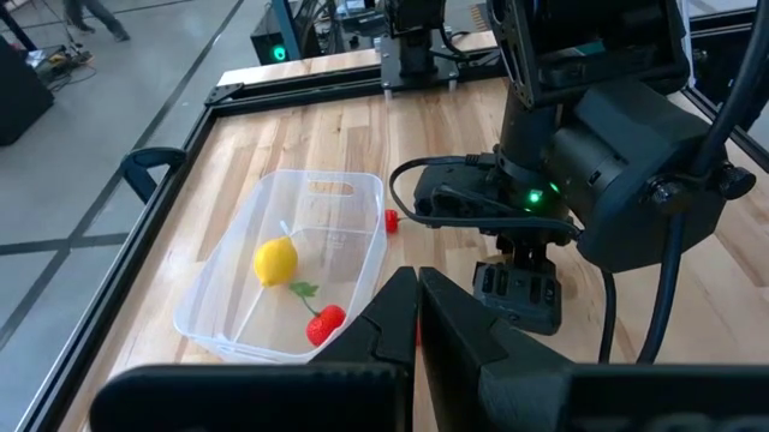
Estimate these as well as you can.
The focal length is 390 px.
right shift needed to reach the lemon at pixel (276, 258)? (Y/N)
N.
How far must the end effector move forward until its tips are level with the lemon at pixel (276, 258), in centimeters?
28.2
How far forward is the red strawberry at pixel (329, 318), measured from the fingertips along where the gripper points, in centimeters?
22.6
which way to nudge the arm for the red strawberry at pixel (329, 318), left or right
left
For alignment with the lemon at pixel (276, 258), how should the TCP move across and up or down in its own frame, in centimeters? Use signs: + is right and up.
-13.0, -12.6
